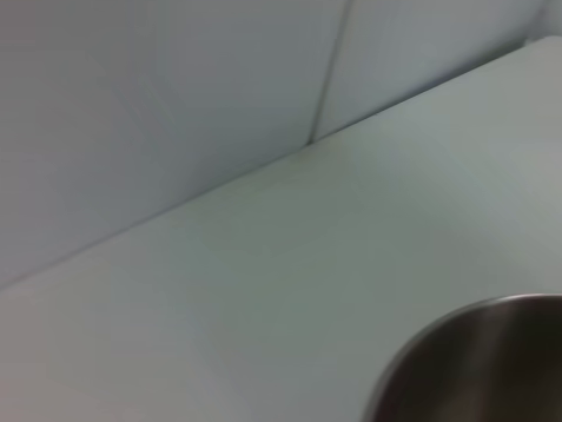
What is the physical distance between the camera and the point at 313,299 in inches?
15.30

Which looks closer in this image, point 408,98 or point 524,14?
point 408,98

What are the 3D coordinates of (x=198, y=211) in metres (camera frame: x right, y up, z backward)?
(-0.049, 0.000, -0.428)

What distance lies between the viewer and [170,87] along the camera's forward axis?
361 millimetres

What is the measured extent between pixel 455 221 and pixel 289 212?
0.111 metres

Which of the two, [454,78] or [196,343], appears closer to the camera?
[196,343]

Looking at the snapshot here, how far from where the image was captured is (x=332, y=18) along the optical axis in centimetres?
44.0

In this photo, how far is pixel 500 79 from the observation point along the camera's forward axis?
646mm

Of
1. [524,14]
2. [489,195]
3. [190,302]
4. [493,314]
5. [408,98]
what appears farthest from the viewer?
[524,14]

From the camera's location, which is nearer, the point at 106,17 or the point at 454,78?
the point at 106,17

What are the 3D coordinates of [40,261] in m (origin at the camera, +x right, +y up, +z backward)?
(-0.122, -0.026, -0.362)

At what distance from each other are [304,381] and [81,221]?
0.457 feet

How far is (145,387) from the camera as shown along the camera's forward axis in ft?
1.066

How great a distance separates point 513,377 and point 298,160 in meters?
0.231

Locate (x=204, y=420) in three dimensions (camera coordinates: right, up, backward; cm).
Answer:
(-3.4, -9.3, -31.8)

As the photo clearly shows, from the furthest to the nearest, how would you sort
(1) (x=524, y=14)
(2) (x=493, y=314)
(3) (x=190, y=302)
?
(1) (x=524, y=14) > (3) (x=190, y=302) > (2) (x=493, y=314)

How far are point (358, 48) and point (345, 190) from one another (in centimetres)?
9.7

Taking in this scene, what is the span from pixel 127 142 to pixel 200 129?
0.053m

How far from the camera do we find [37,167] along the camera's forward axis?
0.324 metres

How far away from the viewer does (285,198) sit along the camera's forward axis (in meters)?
0.453

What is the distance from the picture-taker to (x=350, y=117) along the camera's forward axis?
1.756 ft

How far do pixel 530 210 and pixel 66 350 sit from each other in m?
0.320

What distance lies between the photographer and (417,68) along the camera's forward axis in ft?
1.909
